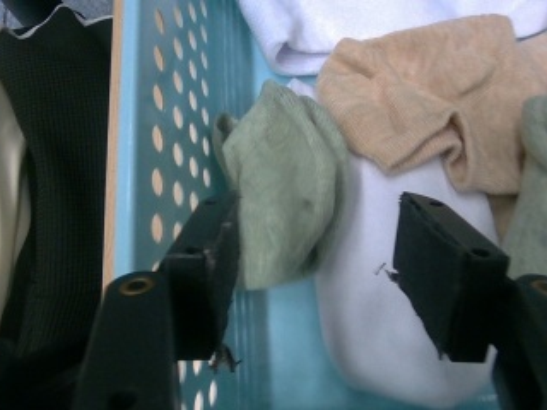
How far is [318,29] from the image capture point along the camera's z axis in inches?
7.41

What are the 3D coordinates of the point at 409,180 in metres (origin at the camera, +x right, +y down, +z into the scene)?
(0.057, -0.010, 0.154)

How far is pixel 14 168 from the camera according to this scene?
214 mm

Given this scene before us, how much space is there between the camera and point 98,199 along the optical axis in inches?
8.55

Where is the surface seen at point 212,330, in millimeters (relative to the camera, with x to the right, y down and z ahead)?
(-13, 26, 77)

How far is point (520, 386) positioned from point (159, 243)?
9.8cm

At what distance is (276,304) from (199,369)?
0.163 ft

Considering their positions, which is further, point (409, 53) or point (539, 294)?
point (409, 53)

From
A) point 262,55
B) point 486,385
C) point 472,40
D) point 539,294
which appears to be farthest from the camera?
point 262,55

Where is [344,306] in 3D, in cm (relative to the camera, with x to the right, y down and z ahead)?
(2.8, 4.0, 14.4)

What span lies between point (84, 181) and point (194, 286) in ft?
0.567

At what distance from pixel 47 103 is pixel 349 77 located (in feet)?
0.585

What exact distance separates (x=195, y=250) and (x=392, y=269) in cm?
9.4

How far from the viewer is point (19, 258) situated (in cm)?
20.9

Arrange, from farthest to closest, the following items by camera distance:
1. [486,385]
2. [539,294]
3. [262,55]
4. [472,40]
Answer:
[262,55] > [472,40] > [486,385] > [539,294]

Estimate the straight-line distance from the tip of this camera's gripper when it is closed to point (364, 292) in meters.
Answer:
0.048

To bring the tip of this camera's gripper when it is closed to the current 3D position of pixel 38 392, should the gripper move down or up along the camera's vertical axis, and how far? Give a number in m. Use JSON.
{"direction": "down", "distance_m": 0.021}

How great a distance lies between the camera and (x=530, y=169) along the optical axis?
143 millimetres

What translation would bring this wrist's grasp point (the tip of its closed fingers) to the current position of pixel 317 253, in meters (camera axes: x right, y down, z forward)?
(0.005, 0.009, 0.025)

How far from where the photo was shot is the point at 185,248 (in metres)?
0.076

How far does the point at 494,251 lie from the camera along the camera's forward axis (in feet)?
0.234

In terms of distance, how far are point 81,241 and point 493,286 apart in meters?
0.204

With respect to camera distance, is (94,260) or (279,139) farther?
(94,260)

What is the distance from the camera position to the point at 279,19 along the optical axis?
0.181 meters

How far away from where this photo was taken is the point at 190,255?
0.244 ft

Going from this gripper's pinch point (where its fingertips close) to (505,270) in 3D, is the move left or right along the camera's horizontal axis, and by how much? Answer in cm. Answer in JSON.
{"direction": "right", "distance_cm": 3.3}

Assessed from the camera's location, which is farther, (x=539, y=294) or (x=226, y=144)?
(x=226, y=144)
